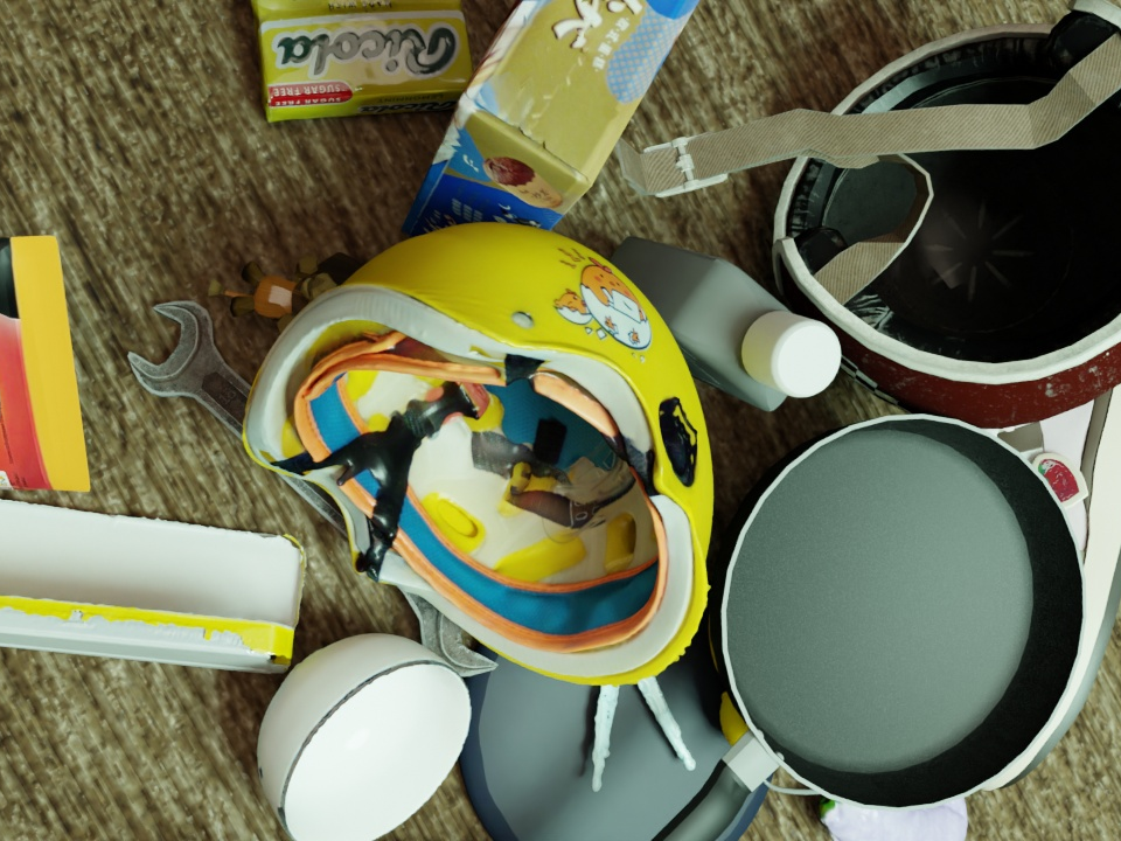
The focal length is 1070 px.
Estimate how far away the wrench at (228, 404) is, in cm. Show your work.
Edges: (155, 304), (460, 675)
True size across the view: about 26.7 cm
Apparent size = sqrt((460 - 155)^2 + (675 - 304)^2) = 480 px
Distance = focal length * true size / apparent size = 1070 * 26.7 / 480 = 59.5 cm
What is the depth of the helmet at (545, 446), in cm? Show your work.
Edges: (246, 449), (711, 449)
True size across the view: about 23.1 cm
Apparent size = 711 - 246 = 465 px
Distance = focal length * true size / apparent size = 1070 * 23.1 / 465 = 53.2 cm
